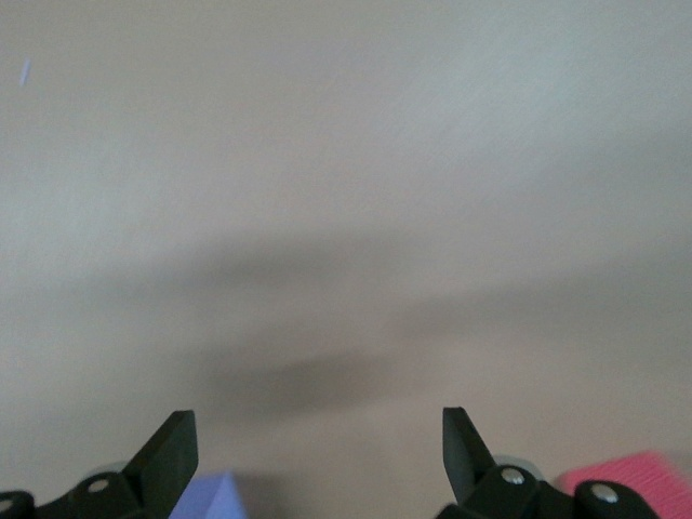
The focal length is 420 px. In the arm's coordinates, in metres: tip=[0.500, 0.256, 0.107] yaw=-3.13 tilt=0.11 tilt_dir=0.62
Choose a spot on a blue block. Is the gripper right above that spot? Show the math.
Blue block: pixel (210, 496)
Going straight down, the gripper lands at: (345, 322)
Error right in the image: about -0.092 m
Error up in the image: about -0.120 m
Image right, in the arm's axes = (cos(yaw), sin(yaw)) = (cos(-3.13), sin(-3.13)) = (-1.000, -0.012)
Image up, in the arm's axes = (-sin(yaw), cos(yaw)) = (0.012, -1.000)
Move = error right * image right + error up * image up = -0.092 * (-1.000, -0.012) + (-0.120) * (0.012, -1.000) = (0.091, 0.121) m
Goal = tip + move = (0.500, 0.256) + (0.091, 0.121) = (0.591, 0.377) m
Distance to move = sqrt(0.091^2 + 0.121^2) = 0.151 m
Lined up (within 0.02 m)? 0.151 >= 0.02, so no
